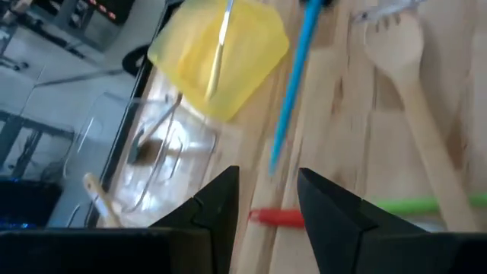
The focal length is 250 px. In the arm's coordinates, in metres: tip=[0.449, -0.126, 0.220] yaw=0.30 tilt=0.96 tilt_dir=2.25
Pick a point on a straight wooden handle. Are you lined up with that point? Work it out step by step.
Straight wooden handle: pixel (457, 213)
Going straight down, the gripper lands at: (343, 238)
Error right in the picture ≈ 0.102 m
Error up in the picture ≈ 0.010 m
Picture right, in the arm's axes = (cos(yaw), sin(yaw)) = (cos(0.30), sin(0.30)) = (0.955, 0.296)
Picture up, in the arm's axes = (-sin(yaw), cos(yaw)) = (-0.296, 0.955)
Move = error right * picture right + error up * picture up = 0.102 * (0.955, 0.296) + 0.010 * (-0.296, 0.955) = (0.094, 0.040) m
Target = tip + move = (0.449, -0.126) + (0.094, 0.040) = (0.543, -0.086) m
Distance to move = sqrt(0.094^2 + 0.040^2) = 0.102 m
Lined up (within 0.02 m)? 0.102 >= 0.02, so no
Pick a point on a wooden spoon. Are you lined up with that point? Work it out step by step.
Wooden spoon: pixel (394, 42)
Going straight down, the gripper lands at: (343, 238)
Error right in the picture ≈ 0.112 m
Error up in the picture ≈ 0.229 m
Picture right, in the arm's axes = (cos(yaw), sin(yaw)) = (cos(0.30), sin(0.30)) = (0.955, 0.296)
Picture up, in the arm's axes = (-sin(yaw), cos(yaw)) = (-0.296, 0.955)
Move = error right * picture right + error up * picture up = 0.112 * (0.955, 0.296) + 0.229 * (-0.296, 0.955) = (0.039, 0.252) m
Target = tip + move = (0.449, -0.126) + (0.039, 0.252) = (0.488, 0.126) m
Distance to move = sqrt(0.039^2 + 0.252^2) = 0.255 m
Lined up (within 0.02 m)? 0.255 >= 0.02, so no
